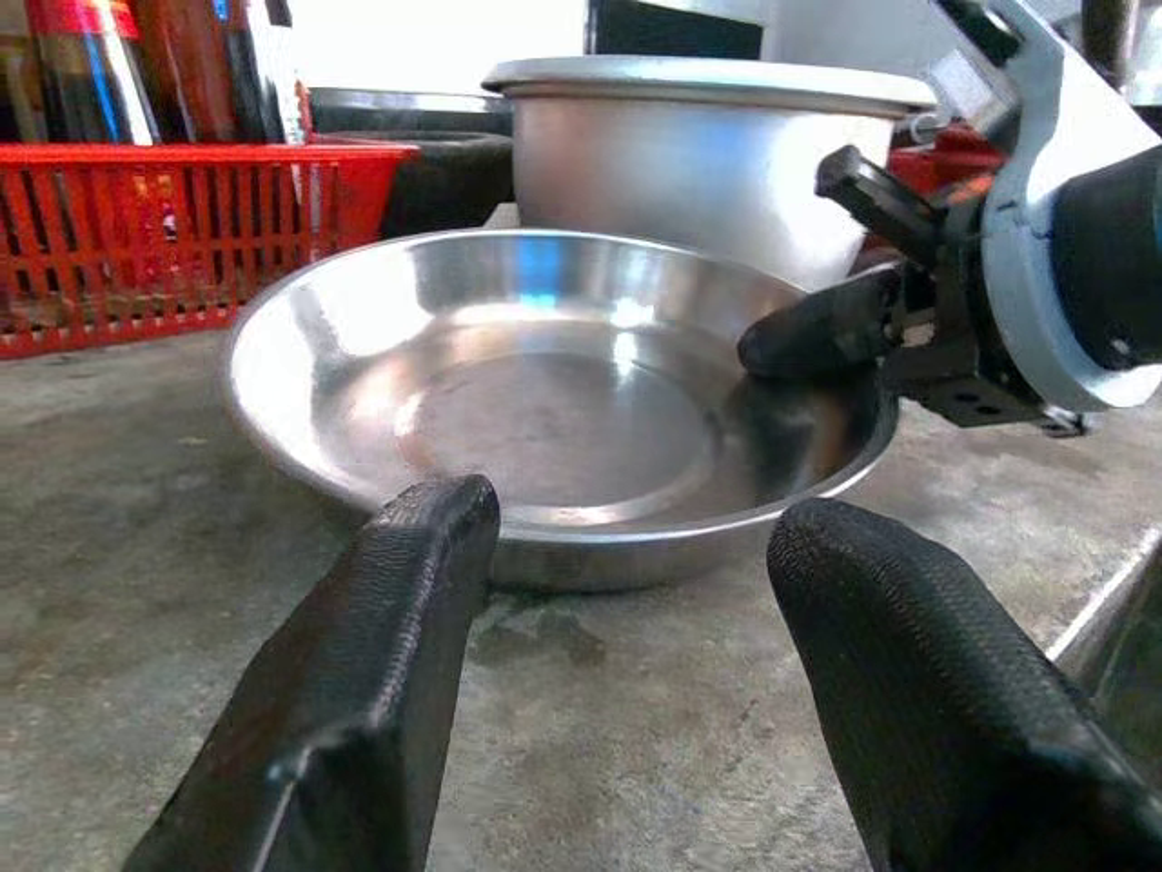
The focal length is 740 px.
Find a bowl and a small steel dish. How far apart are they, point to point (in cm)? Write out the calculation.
Bowl: pixel (696, 153), depth ≈ 33.1 cm
Small steel dish: pixel (558, 364), depth ≈ 28.6 cm
Difference across the image ≈ 11.6 cm
Depth difference = 33.1 - 28.6 = 4.5 cm
Total distance = √(difference across the image² + depth difference²) = √(11.6² + 4.5²) = 12.4 cm
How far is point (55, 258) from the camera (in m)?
0.30
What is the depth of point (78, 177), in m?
0.29
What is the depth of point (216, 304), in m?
0.36
